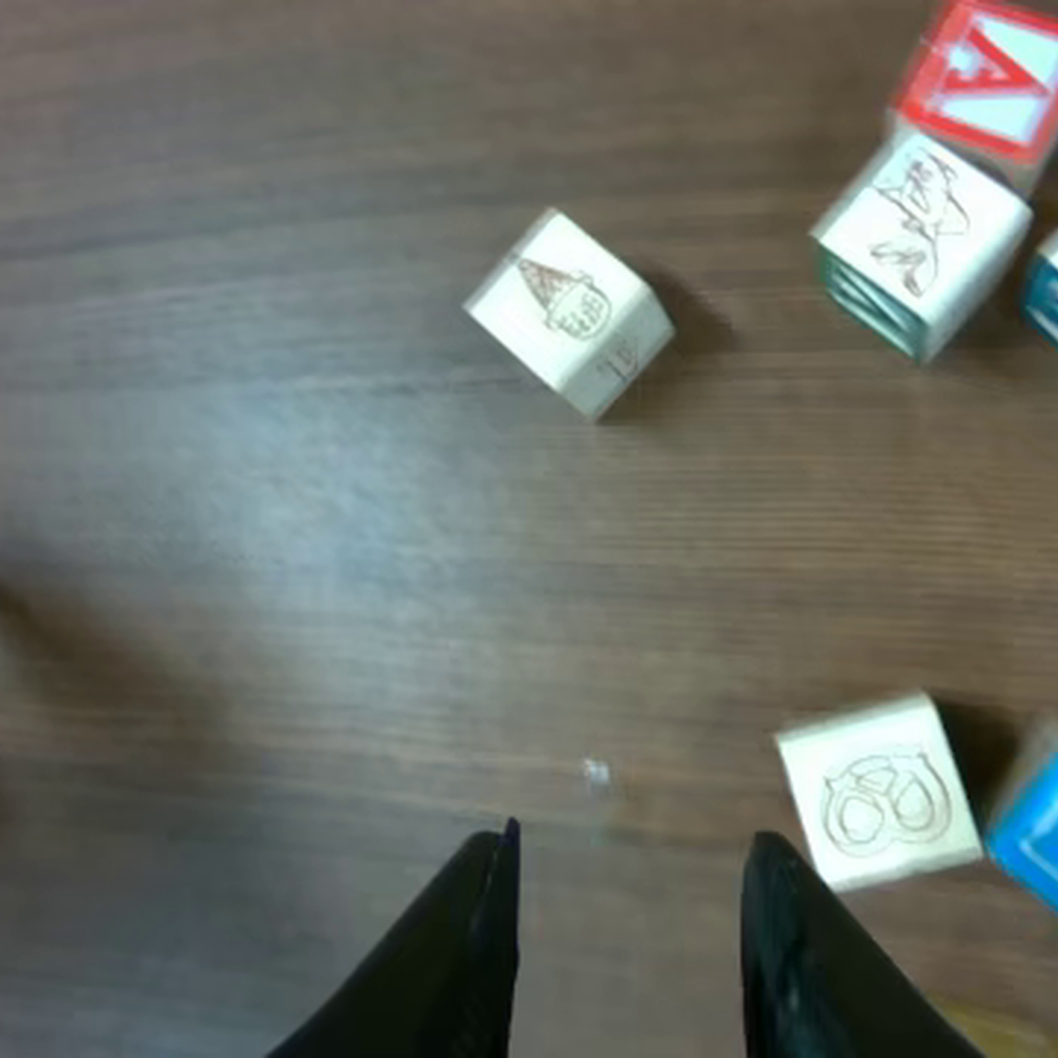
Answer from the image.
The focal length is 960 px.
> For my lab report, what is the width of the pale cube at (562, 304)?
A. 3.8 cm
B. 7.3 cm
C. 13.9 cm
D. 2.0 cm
A. 3.8 cm
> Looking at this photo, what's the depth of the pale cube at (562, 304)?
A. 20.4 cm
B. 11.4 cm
A. 20.4 cm
